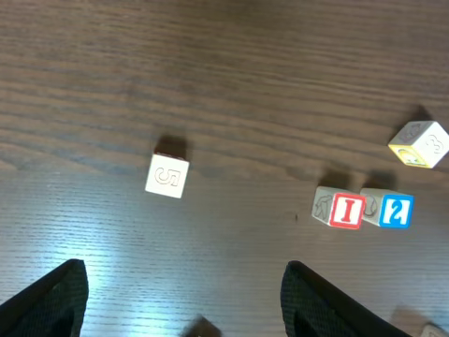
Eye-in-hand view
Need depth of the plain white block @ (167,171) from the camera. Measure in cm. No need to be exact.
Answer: Looks like 24 centimetres.
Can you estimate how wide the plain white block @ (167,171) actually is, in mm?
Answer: That'd be about 30 millimetres.
